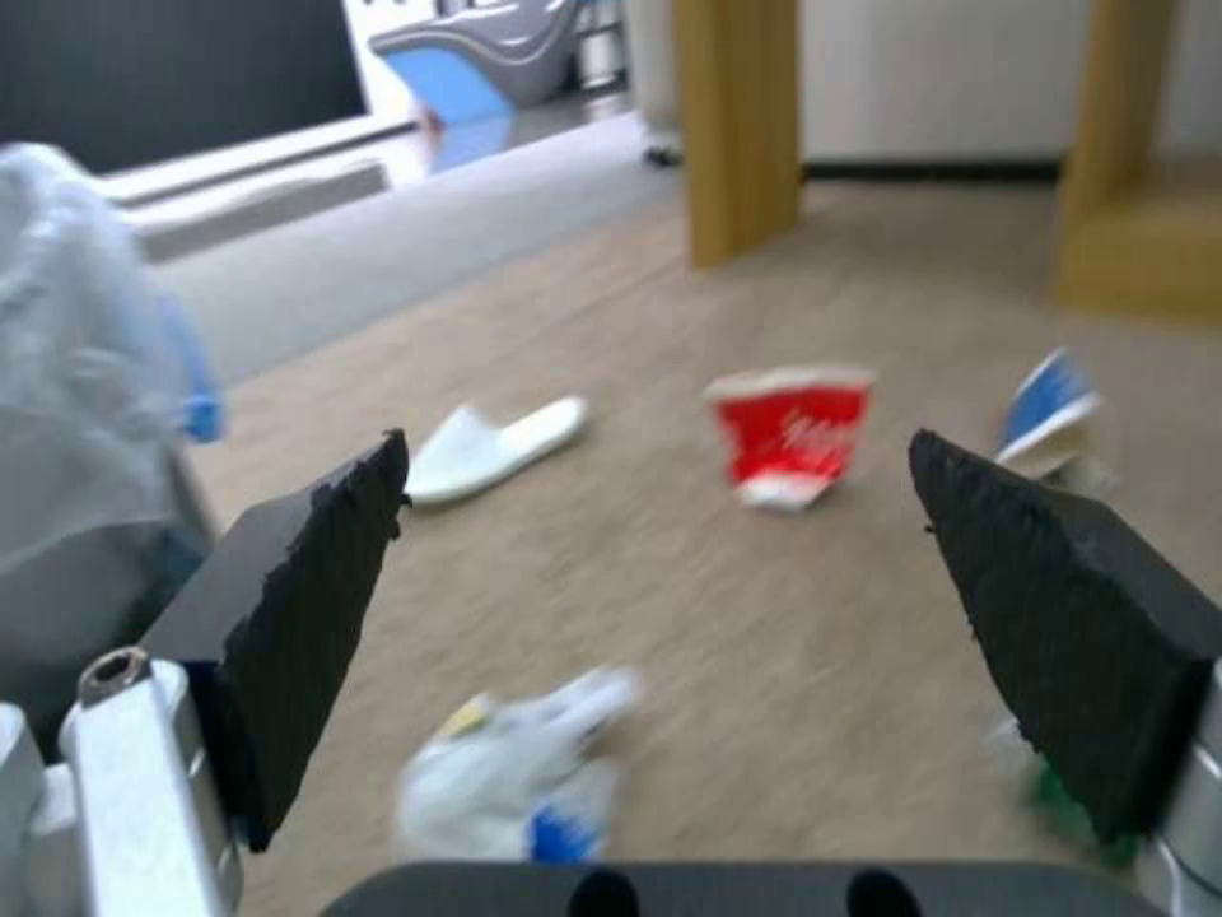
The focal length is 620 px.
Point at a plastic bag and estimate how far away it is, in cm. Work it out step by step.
Location: (503, 787)
Endpoints: (413, 761), (614, 766)
Size in the image = sqrt((614 - 413)**2 + (766 - 761)**2) = 201 px
Physical size ~ 14.3 cm
Distance from the camera = focal length * physical size / size in the image = 620 * 14.3 / 201 = 44.1 cm
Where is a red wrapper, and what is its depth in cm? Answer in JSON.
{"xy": [791, 418], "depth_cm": 63.9}
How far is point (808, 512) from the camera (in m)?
0.636
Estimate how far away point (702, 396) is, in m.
0.878
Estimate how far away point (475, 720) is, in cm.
42.5
